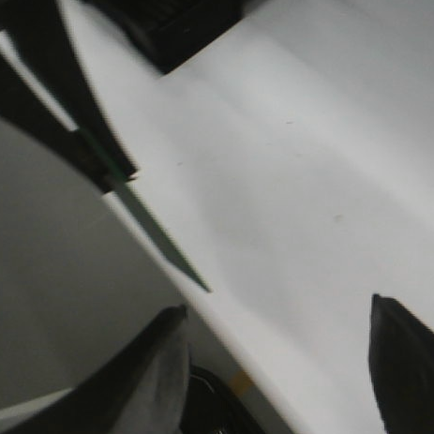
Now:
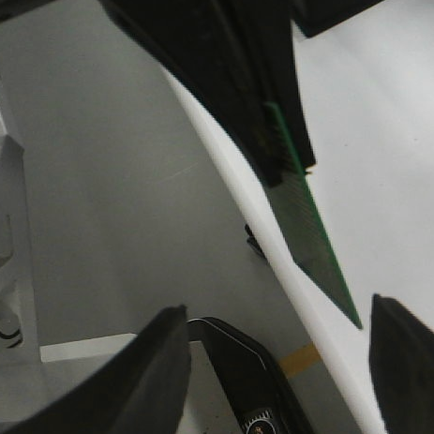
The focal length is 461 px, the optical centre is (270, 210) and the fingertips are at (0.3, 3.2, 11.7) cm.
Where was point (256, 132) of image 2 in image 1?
[77, 153]
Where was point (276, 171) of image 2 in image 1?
[105, 181]
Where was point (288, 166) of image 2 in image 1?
[112, 175]
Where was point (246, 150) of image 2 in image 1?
[75, 168]
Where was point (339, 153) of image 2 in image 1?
[205, 166]
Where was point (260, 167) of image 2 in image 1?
[92, 180]
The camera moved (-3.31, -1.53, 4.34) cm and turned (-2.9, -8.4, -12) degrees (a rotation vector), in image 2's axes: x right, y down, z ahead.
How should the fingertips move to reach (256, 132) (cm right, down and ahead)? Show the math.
Match in image 1: (77, 153)
Lens distortion: small
Corrected for the turn = (77, 153) rotated by (2.9, 8.4, 12) degrees = (168, 102)
Parallax in x = 168 - 256 = -88 px
Pixels from centre = 168 - 270 = -102 px
Depth = (focal length × move right - pixels from centre × move ahead) / parallax = (461 × (-3.31) - (-102) × 4.34) / (-88) = (-1525.91 - (-442.68)) / (-88) = -1083.23 / (-88) = 12.3 cm
Right of the camera = (x - centre x) × depth / focal length = (256 - 270) × 12.3 / 461 = -0.4 cm
Down from the camera = (y - centre y) × depth / focal length = (132 - 210) × 12.3 / 461 = -2.1 cm
Offset = (right, down, depth) - fingertips = (-0.4, -2.1, 12.3) - (0.3, 3.2, 11.7) = (-0.7, -5.3, 0.6) cm
Between the fingers? no
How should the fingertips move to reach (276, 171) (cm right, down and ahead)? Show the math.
Match in image 1: (105, 181)
Lens distortion: small
Corrected for the turn = (105, 181) rotated by (2.9, 8.4, 12) degrees = (188, 133)
Parallax in x = 188 - 276 = -88 px
Pixels from centre = 188 - 270 = -82 px
Depth = (focal length × move right - pixels from centre × move ahead) / parallax = (461 × (-3.31) - (-82) × 4.34) / (-88) = (-1525.91 - (-355.88)) / (-88) = -1170.03 / (-88) = 13.3 cm
Right of the camera = (x - centre x) × depth / focal length = (276 - 270) × 13.3 / 461 = 0.2 cm
Down from the camera = (y - centre y) × depth / focal length = (171 - 210) × 13.3 / 461 = -1.1 cm
Offset = (right, down, depth) - fingertips = (0.2, -1.1, 13.3) - (0.3, 3.2, 11.7) = (-0.1, -4.3, 1.6) cm
Between the fingers? no
